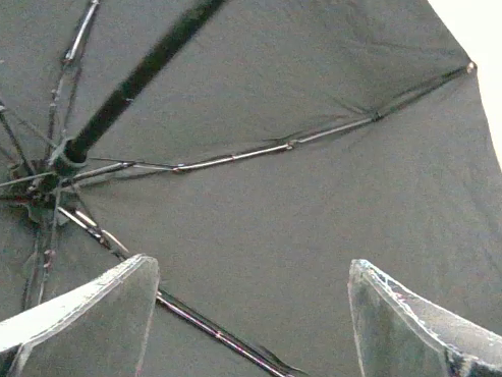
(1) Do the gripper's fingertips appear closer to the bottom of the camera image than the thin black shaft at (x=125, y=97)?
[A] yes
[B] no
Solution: [A] yes
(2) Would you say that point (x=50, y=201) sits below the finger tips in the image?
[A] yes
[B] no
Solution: [B] no
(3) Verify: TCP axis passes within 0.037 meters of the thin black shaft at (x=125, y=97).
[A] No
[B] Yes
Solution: [A] No
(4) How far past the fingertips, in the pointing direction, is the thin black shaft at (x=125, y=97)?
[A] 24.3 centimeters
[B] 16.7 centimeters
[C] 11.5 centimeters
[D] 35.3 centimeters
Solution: [C] 11.5 centimeters
